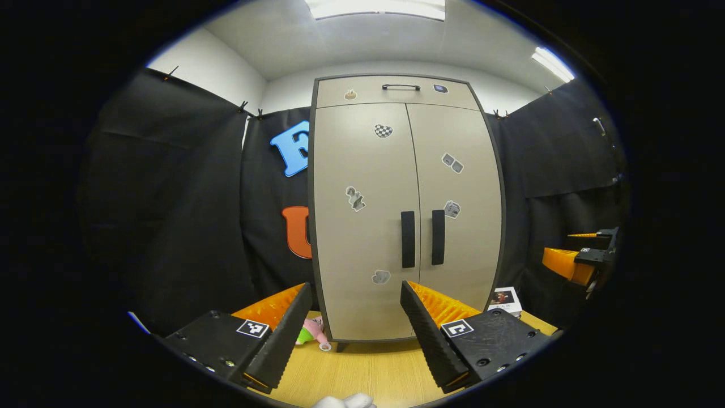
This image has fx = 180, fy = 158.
> Depth to point (290, 265), please. Use centimeters.
Roughly 83.2 centimeters from the viewpoint.
> Depth to point (288, 189), please. Use centimeters.
Roughly 85.8 centimeters from the viewpoint.
> Depth to point (283, 84), please. Use centimeters.
Roughly 110.6 centimeters from the viewpoint.
> Depth to point (283, 83), please. Use centimeters.
Roughly 111.0 centimeters from the viewpoint.
> Depth to point (258, 287), please. Use centimeters.
Roughly 80.7 centimeters from the viewpoint.
> Depth to point (302, 174), please. Use centimeters.
Roughly 86.6 centimeters from the viewpoint.
